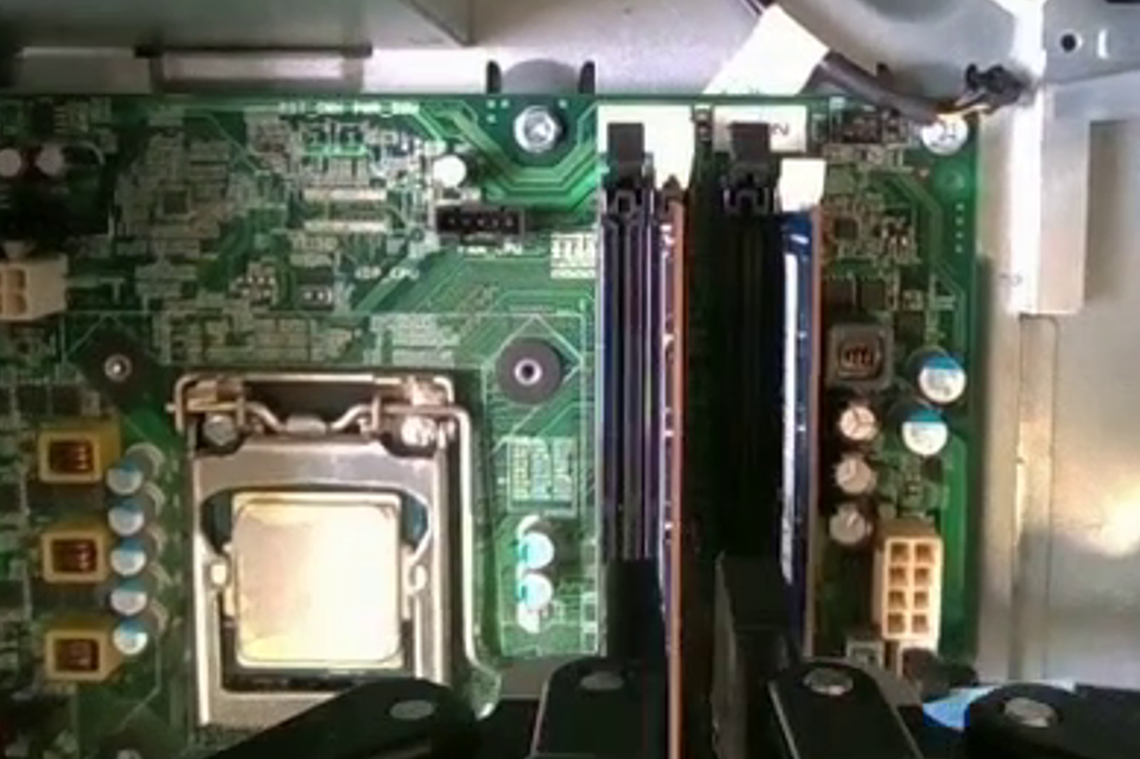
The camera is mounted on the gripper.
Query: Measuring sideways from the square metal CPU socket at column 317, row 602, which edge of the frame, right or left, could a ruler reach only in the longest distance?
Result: right
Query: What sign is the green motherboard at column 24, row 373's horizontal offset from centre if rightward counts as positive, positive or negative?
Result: negative
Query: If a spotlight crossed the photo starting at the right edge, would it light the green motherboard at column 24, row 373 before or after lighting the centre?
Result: after
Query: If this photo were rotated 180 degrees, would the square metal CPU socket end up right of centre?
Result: yes
